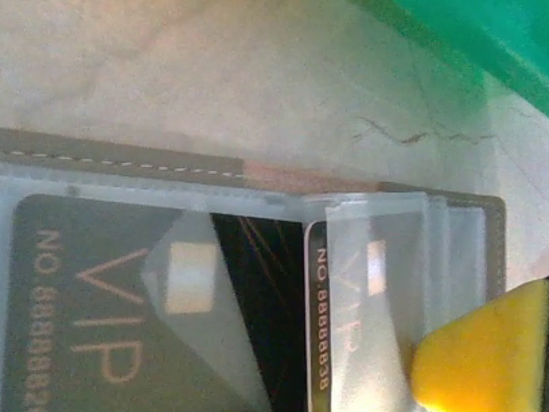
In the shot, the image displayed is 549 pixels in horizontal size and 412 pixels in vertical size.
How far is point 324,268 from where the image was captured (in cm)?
10.0

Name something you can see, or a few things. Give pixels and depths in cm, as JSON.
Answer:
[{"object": "dark VIP credit card", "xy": [112, 369], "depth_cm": 7.4}]

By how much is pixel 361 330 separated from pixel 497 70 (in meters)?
0.062

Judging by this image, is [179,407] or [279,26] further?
[279,26]

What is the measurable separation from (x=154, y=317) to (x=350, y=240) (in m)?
0.046

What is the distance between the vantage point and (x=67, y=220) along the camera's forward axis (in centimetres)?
7.3

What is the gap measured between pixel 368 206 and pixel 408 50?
4.8 centimetres

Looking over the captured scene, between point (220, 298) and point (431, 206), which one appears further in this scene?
point (431, 206)

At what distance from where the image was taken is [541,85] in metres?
0.117

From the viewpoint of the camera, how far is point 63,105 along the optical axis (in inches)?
3.18

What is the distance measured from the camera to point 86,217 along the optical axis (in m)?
0.074

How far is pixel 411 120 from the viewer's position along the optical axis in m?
0.138

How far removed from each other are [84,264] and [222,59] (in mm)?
47

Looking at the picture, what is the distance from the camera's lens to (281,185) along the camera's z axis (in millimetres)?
108

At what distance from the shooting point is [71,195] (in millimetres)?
75

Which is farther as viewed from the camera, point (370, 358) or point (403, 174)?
point (403, 174)

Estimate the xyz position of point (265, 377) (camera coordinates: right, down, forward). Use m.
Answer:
(-0.002, 0.030, 0.090)

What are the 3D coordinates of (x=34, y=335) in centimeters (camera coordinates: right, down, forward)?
(-3.1, 1.7, 6.8)
